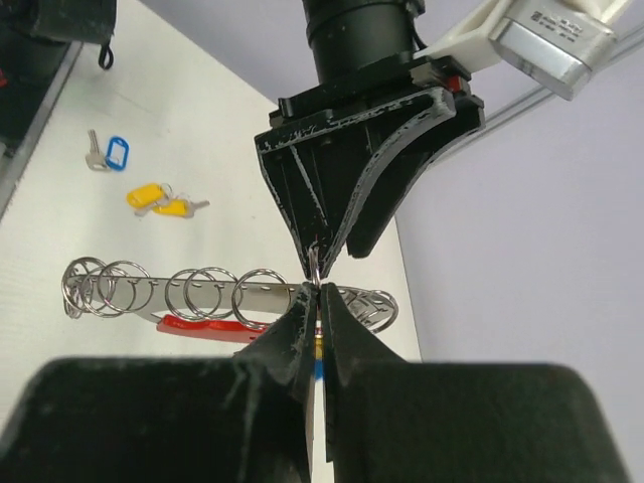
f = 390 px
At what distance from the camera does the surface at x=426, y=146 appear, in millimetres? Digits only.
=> 237
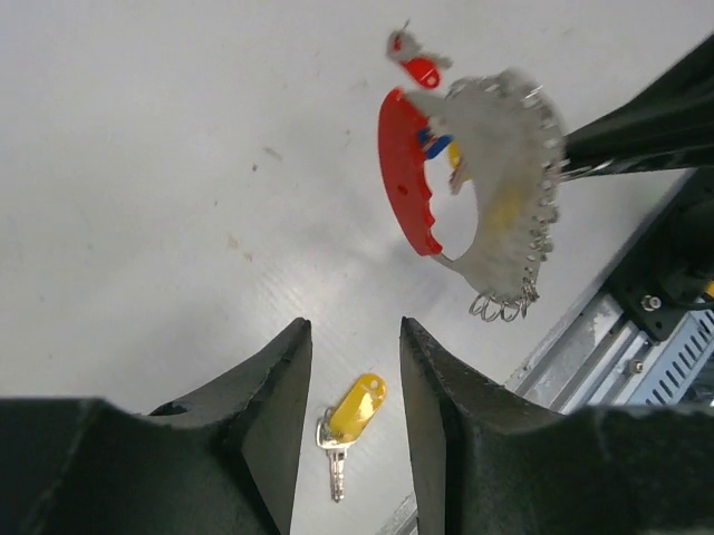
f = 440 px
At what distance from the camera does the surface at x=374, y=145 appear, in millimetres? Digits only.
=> 318
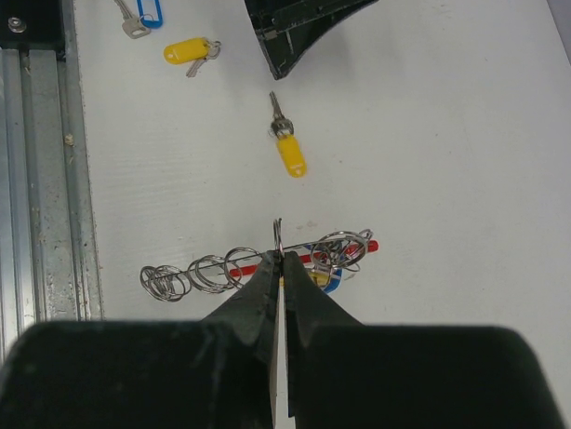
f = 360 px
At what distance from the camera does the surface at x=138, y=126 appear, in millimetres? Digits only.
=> 347
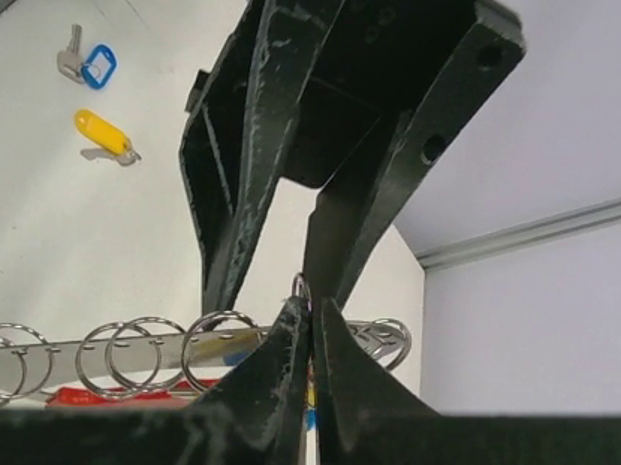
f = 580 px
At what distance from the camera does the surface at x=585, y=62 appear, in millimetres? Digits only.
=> 768
